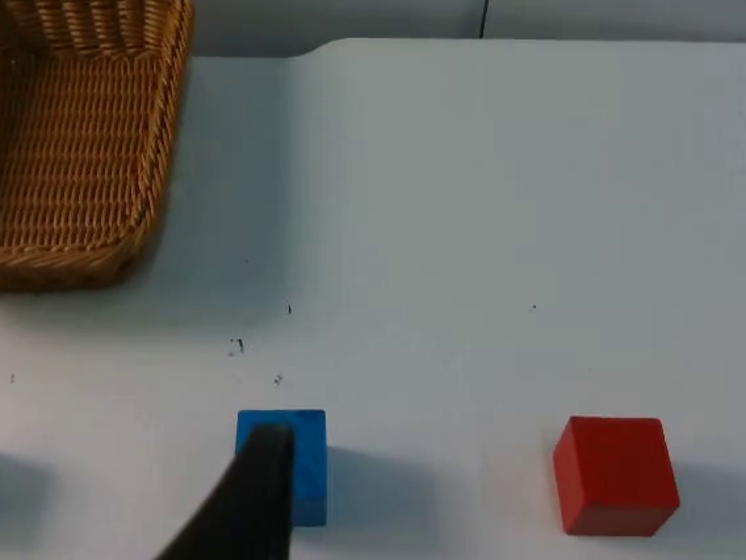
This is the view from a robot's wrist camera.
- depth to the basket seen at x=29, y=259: 49.1 centimetres.
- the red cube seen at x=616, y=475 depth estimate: 41.6 centimetres.
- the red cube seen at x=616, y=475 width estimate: 6.4 centimetres.
